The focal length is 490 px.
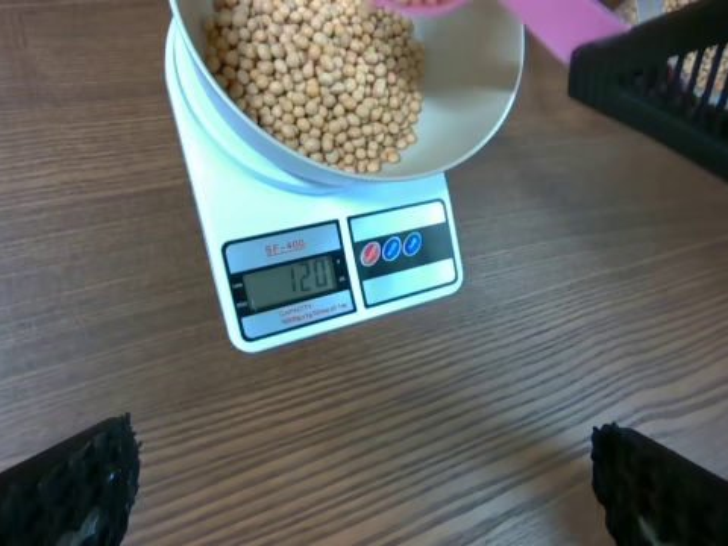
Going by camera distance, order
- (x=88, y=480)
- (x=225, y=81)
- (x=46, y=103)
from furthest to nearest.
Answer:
(x=46, y=103) → (x=225, y=81) → (x=88, y=480)

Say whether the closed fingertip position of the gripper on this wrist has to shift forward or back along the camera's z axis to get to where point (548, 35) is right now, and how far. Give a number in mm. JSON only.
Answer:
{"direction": "forward", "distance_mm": 76}

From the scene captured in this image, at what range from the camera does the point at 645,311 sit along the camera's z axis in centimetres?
39.6

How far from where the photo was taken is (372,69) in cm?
26.8

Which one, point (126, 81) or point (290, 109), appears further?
point (126, 81)

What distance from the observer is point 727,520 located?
0.206 ft

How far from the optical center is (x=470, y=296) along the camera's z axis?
1.112 feet

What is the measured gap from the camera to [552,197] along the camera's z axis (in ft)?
1.23

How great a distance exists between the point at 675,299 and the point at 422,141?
28.7 centimetres

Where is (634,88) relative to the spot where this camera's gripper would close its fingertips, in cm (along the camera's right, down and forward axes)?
(9.1, -9.7, 7.0)

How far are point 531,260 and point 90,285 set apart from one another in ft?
0.94

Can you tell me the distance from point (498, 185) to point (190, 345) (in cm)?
23.4

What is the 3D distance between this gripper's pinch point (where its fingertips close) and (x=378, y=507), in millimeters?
234

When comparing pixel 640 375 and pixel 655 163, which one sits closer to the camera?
pixel 640 375

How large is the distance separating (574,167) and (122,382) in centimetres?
34.8

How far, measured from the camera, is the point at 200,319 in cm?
27.6

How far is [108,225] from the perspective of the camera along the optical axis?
0.26m

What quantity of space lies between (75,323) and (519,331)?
0.28 metres

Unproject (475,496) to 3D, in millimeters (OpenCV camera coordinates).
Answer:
(75, 150, 326)

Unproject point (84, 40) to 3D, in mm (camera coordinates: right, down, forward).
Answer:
(-152, -126, 269)

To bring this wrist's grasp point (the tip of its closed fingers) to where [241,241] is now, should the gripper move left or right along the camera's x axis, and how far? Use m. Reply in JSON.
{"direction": "left", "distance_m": 0.067}

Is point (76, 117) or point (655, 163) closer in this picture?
point (76, 117)

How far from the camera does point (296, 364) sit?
292 mm

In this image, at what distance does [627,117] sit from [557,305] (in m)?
0.22

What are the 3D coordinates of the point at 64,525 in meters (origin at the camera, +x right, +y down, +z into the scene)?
(-0.047, 0.040, 0.078)

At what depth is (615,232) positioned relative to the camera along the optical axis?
1.289 feet

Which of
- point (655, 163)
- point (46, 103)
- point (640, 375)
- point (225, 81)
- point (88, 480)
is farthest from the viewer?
point (655, 163)
